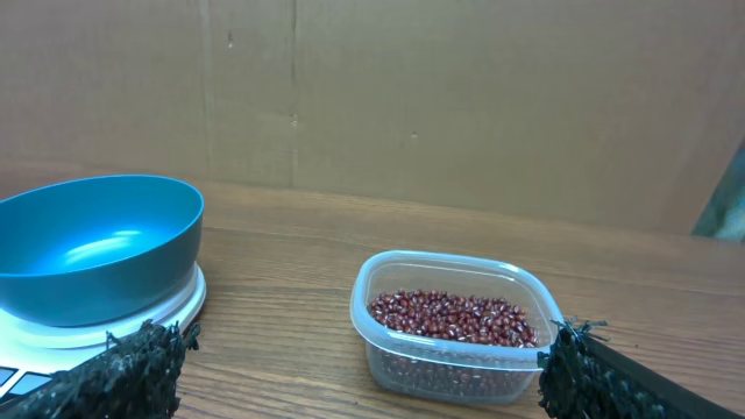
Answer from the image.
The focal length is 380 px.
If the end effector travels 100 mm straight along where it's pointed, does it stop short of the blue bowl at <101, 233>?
Yes.
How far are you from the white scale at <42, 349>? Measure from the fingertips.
Around 307 mm.
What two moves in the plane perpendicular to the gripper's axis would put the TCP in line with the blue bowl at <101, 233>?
Left by 270 mm / down by 108 mm.
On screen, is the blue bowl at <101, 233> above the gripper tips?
Yes.
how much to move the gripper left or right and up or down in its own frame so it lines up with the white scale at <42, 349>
Left by 240 mm / down by 138 mm.
